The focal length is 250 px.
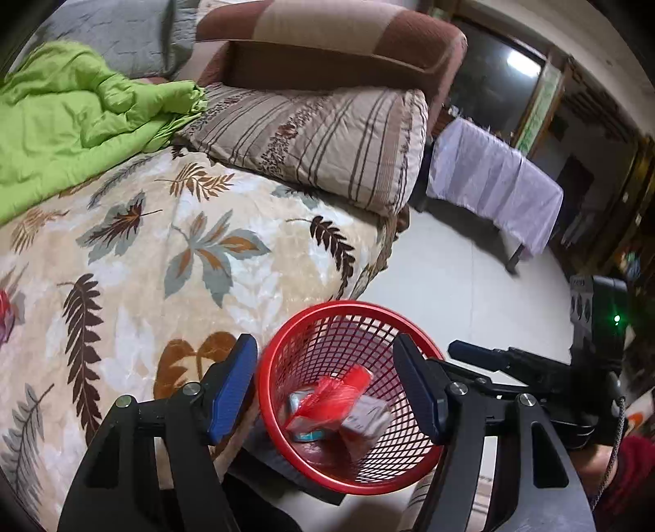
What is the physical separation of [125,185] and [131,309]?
31.5 centimetres

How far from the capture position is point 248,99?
1.833ft

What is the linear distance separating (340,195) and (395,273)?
732 mm

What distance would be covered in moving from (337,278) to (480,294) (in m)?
1.21

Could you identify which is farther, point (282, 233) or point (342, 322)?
point (282, 233)

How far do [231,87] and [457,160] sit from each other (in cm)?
141.2

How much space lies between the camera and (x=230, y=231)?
327mm

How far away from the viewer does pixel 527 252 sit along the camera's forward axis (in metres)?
1.42

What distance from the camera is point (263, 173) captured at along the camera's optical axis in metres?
0.48

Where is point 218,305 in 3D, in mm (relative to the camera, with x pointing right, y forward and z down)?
(-111, 242, 34)

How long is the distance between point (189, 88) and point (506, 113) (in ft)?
11.62

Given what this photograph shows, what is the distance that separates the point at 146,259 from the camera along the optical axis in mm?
247

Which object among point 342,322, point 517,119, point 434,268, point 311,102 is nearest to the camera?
point 342,322

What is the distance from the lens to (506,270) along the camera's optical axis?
153.7 centimetres

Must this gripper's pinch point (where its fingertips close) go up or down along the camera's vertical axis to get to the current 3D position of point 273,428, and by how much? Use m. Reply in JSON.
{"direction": "down", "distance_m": 0.085}

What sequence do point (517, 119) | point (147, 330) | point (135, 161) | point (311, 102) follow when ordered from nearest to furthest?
point (147, 330) → point (135, 161) → point (311, 102) → point (517, 119)

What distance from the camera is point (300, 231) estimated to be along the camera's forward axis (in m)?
0.37

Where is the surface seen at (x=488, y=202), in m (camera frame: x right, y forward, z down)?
(1.116, 1.421, -0.481)

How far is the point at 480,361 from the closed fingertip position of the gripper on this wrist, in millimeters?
157

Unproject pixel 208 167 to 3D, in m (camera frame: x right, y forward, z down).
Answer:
(-0.240, 0.444, -0.216)

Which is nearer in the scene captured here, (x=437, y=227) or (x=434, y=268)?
(x=434, y=268)

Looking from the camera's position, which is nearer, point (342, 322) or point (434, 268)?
point (342, 322)

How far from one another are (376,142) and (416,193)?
4.778 feet

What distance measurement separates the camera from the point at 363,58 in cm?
44.6

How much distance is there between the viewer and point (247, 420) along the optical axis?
0.691 feet

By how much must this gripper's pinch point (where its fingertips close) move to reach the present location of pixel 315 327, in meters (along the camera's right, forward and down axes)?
(-0.012, 0.148, 0.027)

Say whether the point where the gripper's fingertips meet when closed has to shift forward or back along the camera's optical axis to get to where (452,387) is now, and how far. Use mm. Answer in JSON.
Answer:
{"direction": "back", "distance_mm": 55}
